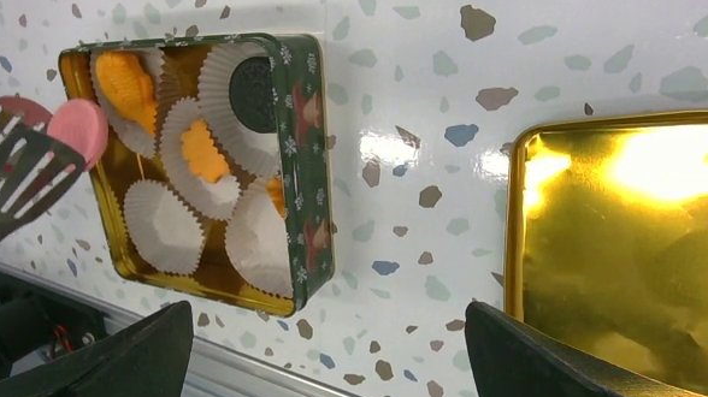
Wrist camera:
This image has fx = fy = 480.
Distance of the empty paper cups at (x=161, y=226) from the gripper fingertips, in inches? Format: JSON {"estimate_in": 10.4}
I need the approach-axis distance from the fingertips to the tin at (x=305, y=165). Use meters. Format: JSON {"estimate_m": 0.139}
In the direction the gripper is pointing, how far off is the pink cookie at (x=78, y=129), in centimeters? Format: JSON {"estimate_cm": 16.2}
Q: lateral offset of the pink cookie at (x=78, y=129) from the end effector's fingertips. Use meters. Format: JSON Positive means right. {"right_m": -0.154}
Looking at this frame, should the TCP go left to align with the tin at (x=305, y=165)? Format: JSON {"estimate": true}
